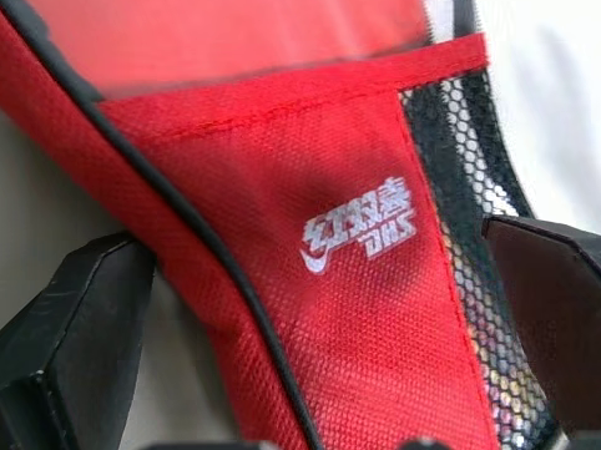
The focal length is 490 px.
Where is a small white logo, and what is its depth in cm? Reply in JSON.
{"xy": [374, 221], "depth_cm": 11.6}
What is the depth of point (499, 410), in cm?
12.9
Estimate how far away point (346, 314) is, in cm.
10.4
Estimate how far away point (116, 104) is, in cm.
8.3
